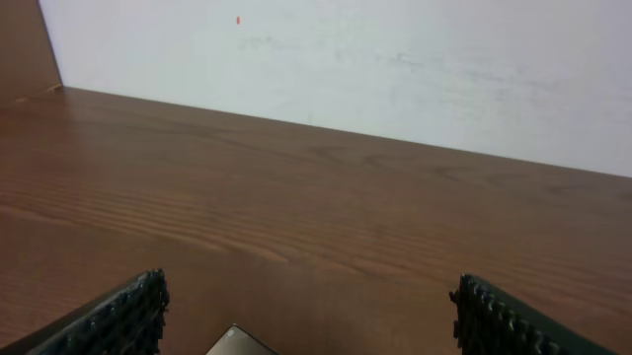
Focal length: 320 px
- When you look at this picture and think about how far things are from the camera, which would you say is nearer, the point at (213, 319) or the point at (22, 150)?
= point at (213, 319)
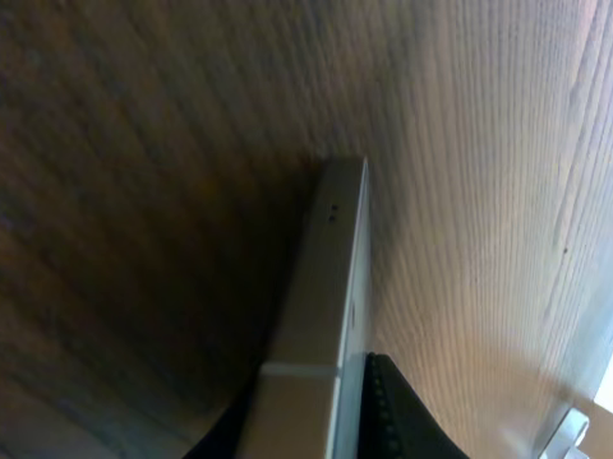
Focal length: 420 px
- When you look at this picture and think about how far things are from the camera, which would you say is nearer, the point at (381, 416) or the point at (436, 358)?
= point at (381, 416)
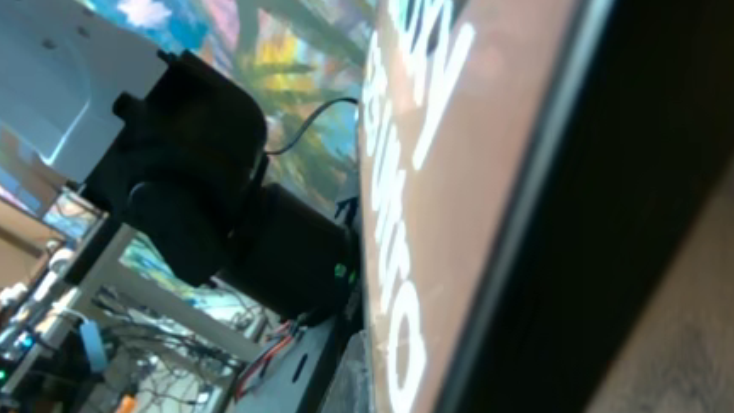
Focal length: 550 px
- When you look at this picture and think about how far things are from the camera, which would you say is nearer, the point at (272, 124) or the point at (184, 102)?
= point at (184, 102)
